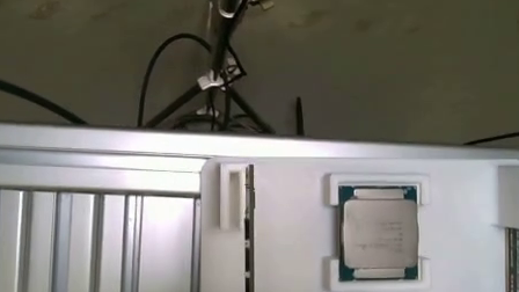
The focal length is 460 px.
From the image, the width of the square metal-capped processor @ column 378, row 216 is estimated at 4.2 centimeters.
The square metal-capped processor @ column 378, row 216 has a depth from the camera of 24.9 centimeters.
